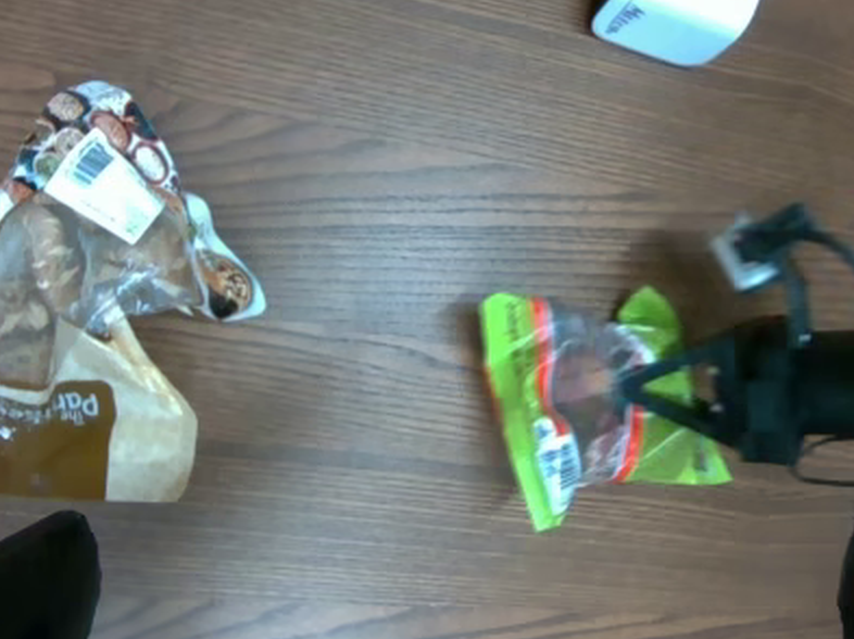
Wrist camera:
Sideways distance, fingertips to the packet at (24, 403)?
About 21.4 centimetres left, I think.
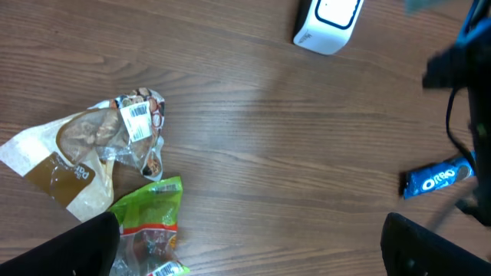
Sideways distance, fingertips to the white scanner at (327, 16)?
About 13.7 centimetres right, I think.
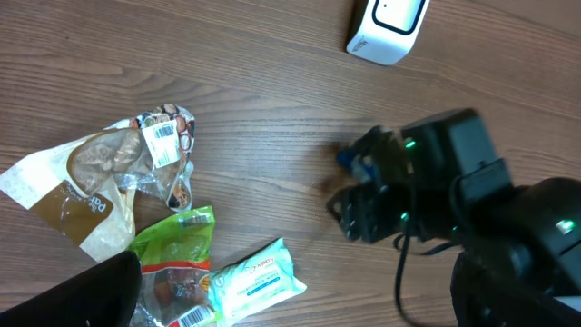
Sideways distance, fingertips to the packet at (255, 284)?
About 4.9 centimetres left, I think.
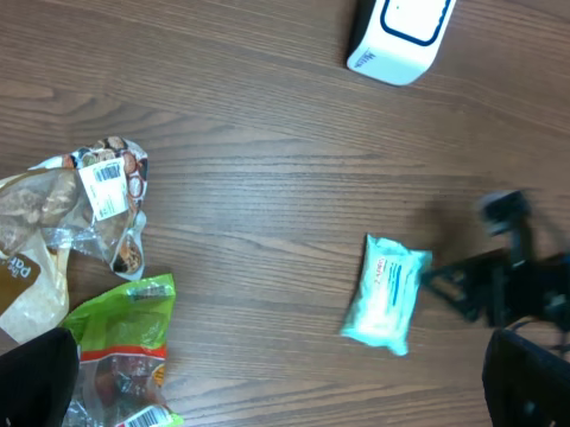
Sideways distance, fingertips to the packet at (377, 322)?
About 12.4 centimetres right, I think.
